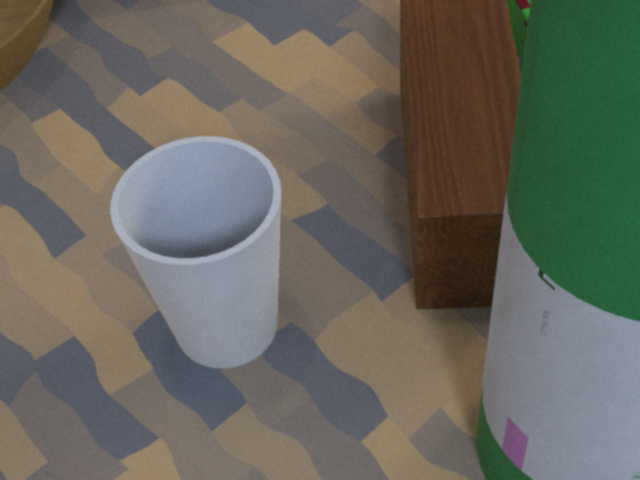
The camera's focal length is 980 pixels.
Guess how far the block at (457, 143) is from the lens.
Roughly 436 mm from the viewpoint.

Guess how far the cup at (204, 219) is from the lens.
Roughly 444 mm from the viewpoint.

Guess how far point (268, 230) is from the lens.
Roughly 384 mm from the viewpoint.

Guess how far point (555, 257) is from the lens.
Roughly 271 mm from the viewpoint.

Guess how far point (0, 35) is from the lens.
Roughly 608 mm from the viewpoint.

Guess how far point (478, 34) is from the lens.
Roughly 482 mm from the viewpoint.

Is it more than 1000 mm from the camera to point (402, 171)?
No.

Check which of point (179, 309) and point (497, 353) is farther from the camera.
I'd go with point (179, 309).

